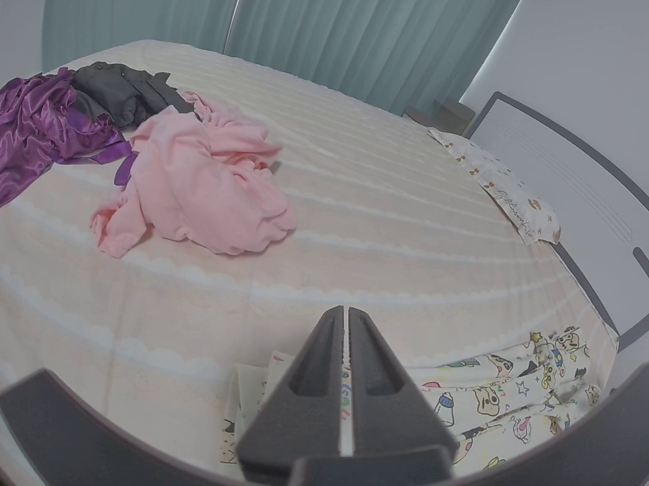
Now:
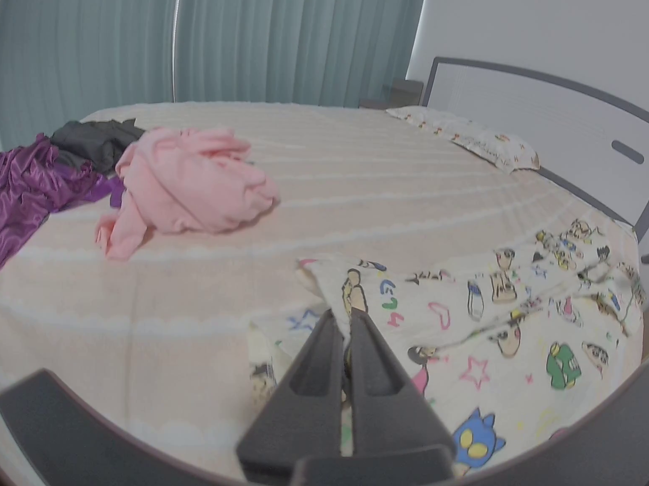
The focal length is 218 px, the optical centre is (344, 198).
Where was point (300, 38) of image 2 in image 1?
[368, 28]
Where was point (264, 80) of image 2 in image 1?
[318, 56]
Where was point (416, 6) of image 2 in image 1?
[493, 34]
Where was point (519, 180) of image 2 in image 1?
[535, 256]
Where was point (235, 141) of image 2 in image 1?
[265, 145]
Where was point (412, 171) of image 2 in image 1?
[438, 220]
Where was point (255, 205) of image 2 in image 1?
[267, 238]
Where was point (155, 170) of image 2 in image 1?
[166, 171]
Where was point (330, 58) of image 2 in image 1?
[391, 57]
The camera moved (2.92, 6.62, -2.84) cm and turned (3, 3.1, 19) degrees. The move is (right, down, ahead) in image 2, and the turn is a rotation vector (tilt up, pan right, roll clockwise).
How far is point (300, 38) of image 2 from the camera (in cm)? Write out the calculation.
Same point in image 1: (368, 28)
Lens distortion: too large to triangulate
Depth ≈ 118.3 cm
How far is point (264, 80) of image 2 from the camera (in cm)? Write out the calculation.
Same point in image 1: (318, 56)
Lens distortion: too large to triangulate
Depth ≈ 123.1 cm
